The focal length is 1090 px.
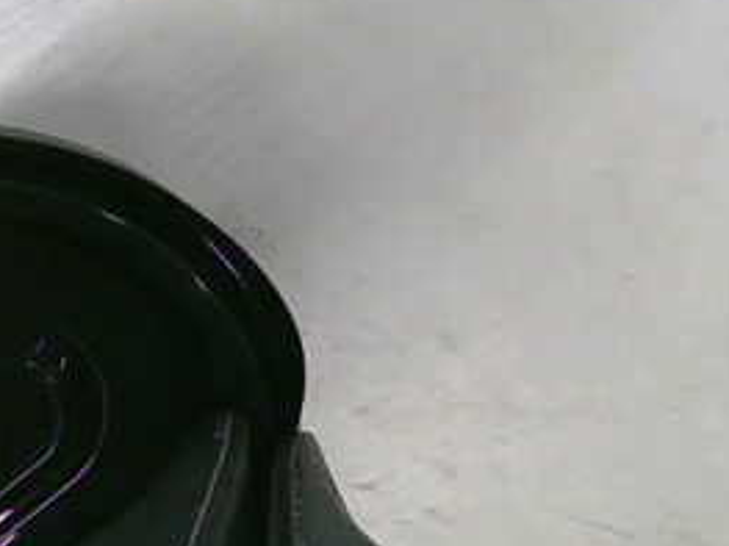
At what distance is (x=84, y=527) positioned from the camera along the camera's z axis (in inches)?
5.92

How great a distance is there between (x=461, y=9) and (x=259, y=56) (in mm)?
44

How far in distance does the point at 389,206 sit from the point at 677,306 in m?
0.07

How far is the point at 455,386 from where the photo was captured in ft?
0.81

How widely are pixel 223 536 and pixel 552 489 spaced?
16.5cm

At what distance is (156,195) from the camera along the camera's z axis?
141mm

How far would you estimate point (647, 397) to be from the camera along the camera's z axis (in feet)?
0.84

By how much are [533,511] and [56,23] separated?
15.2 centimetres

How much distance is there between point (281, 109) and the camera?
0.759 ft

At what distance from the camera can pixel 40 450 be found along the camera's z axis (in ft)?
0.48

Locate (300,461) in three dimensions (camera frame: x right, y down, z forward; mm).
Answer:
(-8, 22, 127)

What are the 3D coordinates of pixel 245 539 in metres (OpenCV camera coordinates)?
(-0.014, 0.031, 0.125)

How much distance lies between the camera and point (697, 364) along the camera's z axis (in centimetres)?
25.6

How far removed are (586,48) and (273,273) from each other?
83 mm

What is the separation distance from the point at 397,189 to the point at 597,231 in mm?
46

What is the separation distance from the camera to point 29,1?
21.9cm

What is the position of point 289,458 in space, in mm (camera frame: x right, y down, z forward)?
(-9, 22, 128)

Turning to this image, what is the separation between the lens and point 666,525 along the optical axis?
0.26m
